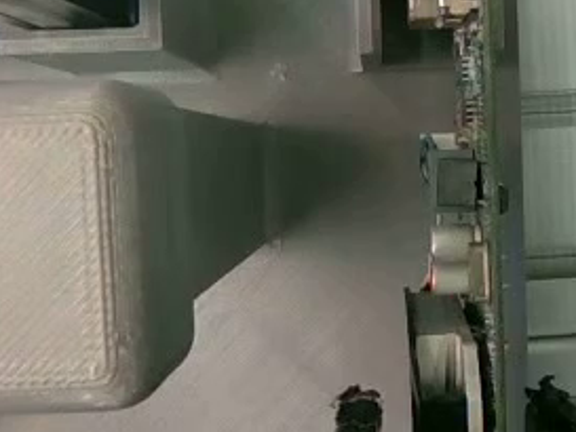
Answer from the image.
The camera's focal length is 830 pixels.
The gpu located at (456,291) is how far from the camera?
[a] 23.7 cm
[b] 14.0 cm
[b] 14.0 cm

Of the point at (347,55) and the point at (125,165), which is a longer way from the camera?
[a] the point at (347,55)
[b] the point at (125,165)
[a] the point at (347,55)

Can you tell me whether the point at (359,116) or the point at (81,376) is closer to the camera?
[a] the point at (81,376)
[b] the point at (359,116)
[a] the point at (81,376)

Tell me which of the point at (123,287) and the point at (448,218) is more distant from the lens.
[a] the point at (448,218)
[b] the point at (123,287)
[a] the point at (448,218)

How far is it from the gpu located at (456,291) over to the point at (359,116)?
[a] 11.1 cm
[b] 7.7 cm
[b] 7.7 cm

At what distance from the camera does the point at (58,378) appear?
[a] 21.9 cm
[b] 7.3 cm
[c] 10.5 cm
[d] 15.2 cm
[b] 7.3 cm

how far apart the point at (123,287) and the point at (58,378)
0.9 cm

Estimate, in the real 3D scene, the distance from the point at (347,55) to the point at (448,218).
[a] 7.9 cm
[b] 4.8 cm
[a] 7.9 cm

